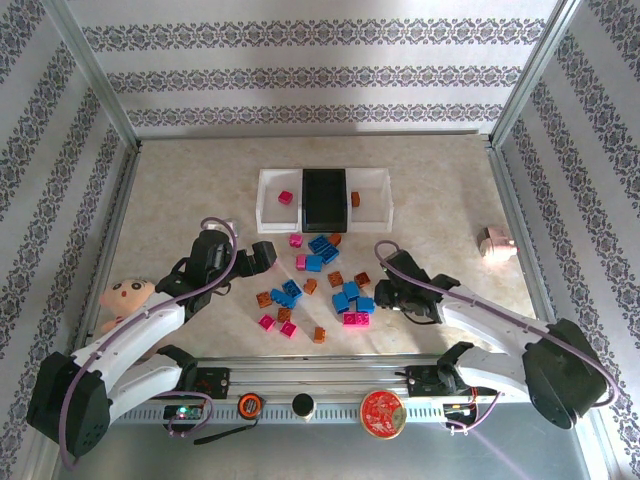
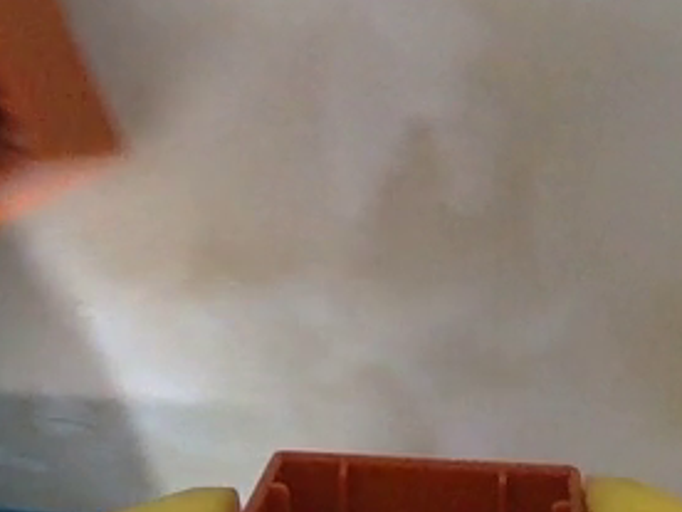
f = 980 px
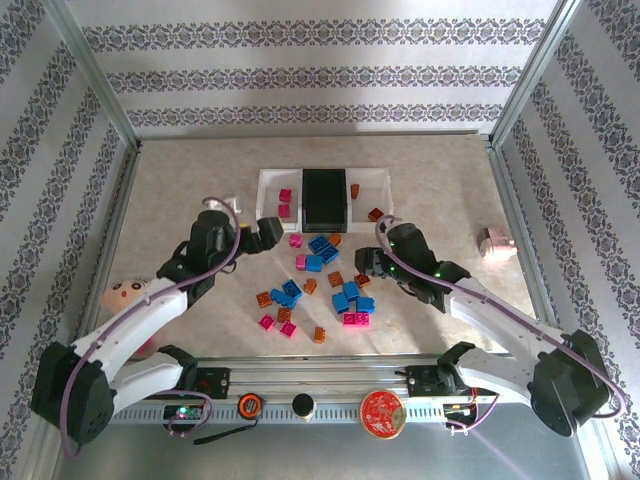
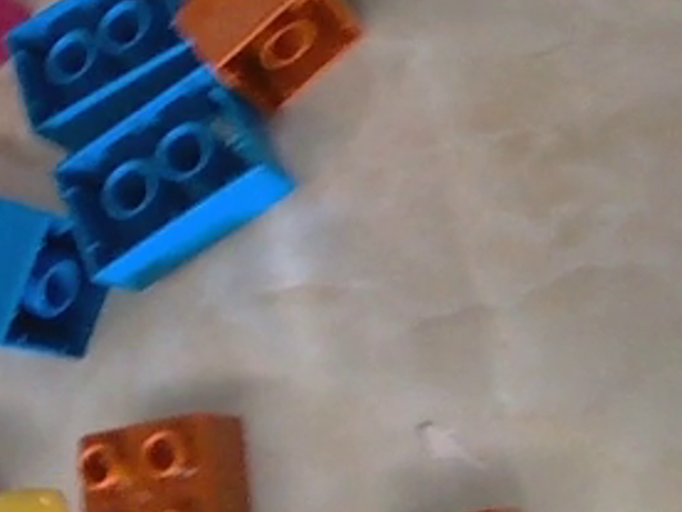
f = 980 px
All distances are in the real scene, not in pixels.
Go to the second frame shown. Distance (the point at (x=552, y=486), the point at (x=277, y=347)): 4.5 cm
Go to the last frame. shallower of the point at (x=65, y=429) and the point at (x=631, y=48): the point at (x=631, y=48)
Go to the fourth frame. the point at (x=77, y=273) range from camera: 24.0 cm
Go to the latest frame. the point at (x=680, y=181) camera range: 20.4 cm
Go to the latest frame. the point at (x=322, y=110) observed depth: 23.9 cm
